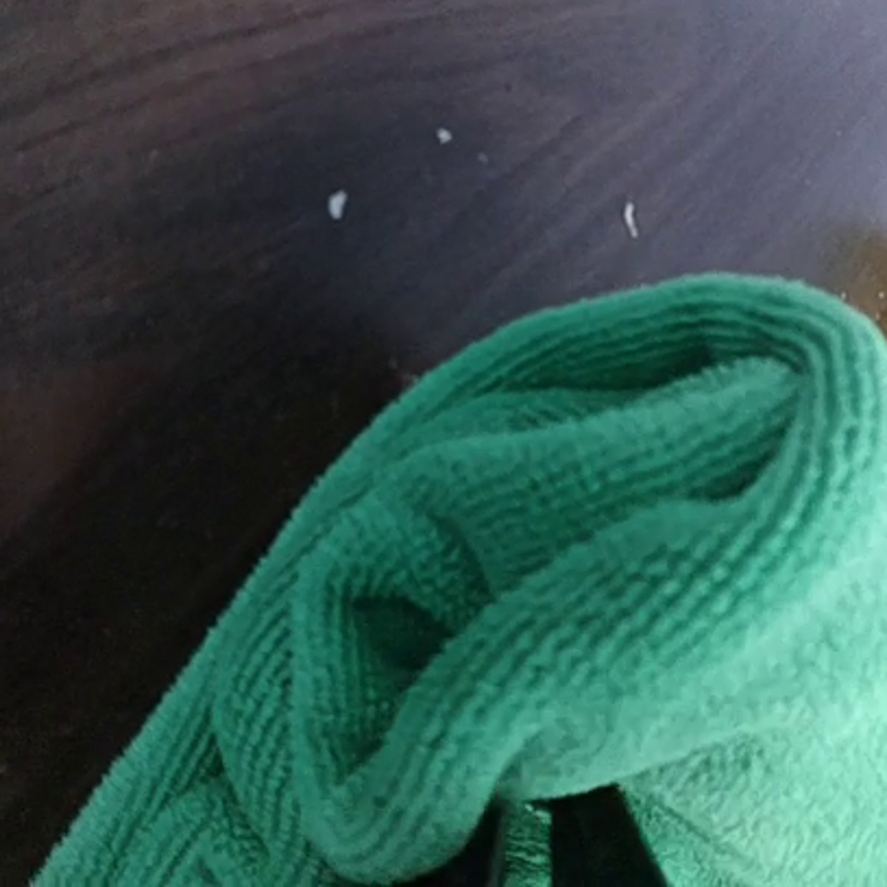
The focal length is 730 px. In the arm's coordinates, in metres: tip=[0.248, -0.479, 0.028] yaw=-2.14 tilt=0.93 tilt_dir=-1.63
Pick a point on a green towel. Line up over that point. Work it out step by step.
Green towel: pixel (628, 550)
Where the gripper would land: (527, 765)
Offset right in the picture ≈ -0.024 m (measured parallel to the ground, though from here the point appears right of the landing spot)
Offset up in the picture ≈ 0.041 m
Picture right, in the arm's axes = (cos(yaw), sin(yaw)) = (cos(-2.14), sin(-2.14)) = (-0.539, -0.842)
Picture up, in the arm's axes = (-sin(yaw), cos(yaw)) = (0.842, -0.539)
Move = offset right × picture right + offset up × picture up = -0.024 × (-0.539, -0.842) + 0.041 × (0.842, -0.539) = (0.047, -0.002) m
Target = tip + move = (0.248, -0.479) + (0.047, -0.002) = (0.295, -0.481) m
Distance to move = √(0.047² + (-0.002)²) = 0.047 m
Already lined up (within 0.02 m)? 0.047 ≥ 0.02, so no
